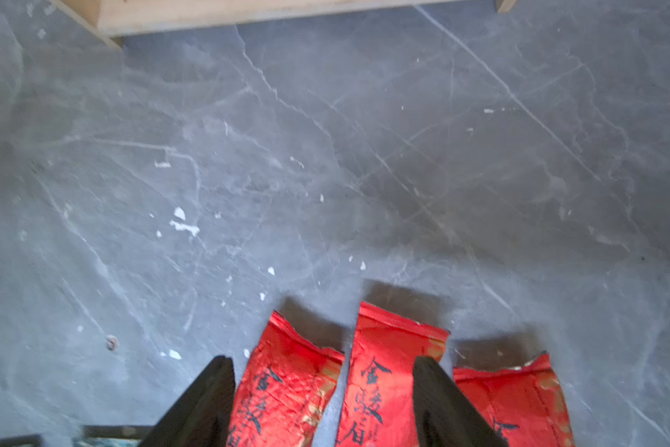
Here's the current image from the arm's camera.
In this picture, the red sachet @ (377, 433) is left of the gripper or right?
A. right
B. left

A

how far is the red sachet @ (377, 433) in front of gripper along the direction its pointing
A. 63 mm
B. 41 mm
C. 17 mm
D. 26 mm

B

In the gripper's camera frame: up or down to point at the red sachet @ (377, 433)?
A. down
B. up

A

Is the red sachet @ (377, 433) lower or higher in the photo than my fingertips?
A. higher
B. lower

B

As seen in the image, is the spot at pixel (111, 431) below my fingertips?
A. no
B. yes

B

